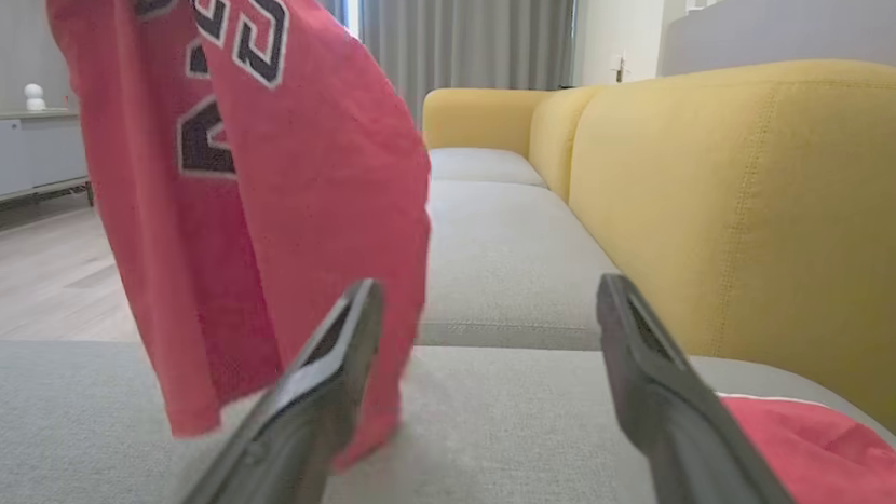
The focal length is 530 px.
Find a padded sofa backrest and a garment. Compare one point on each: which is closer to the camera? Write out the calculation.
Padded sofa backrest: at (772, 182), depth ≈ 60.5 cm
Garment: at (254, 147), depth ≈ 25.7 cm
Comparison: 25.7 < 60.5
Closer to the camera: garment
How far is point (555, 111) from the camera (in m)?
2.086
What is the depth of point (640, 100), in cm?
104.8
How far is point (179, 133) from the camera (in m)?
0.289
